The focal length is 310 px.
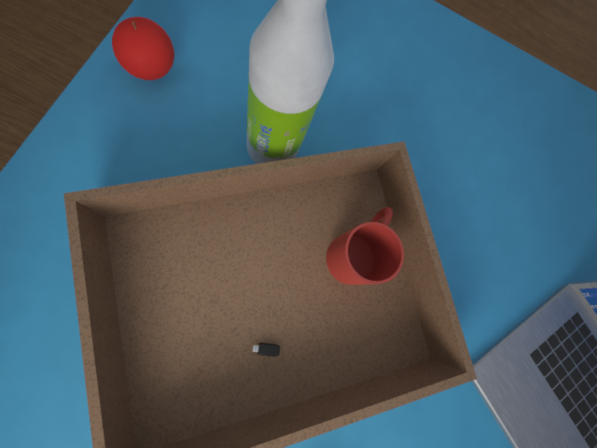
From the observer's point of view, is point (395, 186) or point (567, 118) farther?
point (567, 118)

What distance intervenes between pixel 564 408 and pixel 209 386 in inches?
19.36

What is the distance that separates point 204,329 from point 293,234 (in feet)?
0.55

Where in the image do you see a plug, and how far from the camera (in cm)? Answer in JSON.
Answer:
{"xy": [267, 349], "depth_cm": 38.9}

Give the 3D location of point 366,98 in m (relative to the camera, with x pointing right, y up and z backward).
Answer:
(0.109, 0.202, -0.501)

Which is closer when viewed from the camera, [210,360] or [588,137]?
[210,360]

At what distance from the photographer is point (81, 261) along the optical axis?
31.5cm

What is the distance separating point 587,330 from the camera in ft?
1.55

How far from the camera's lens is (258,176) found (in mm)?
383

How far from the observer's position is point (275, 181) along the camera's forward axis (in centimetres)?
41.7

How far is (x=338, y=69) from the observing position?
50.3cm

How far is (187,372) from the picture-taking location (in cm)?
37.5

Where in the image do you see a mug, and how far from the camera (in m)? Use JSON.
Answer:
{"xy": [367, 252], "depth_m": 0.442}

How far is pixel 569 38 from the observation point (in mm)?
1967

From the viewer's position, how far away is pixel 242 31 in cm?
48.6

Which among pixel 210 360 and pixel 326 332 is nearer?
pixel 210 360

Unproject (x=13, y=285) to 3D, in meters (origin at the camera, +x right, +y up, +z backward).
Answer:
(-0.333, -0.071, -0.365)

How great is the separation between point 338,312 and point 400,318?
0.298ft

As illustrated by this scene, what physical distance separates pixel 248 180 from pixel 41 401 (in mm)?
339
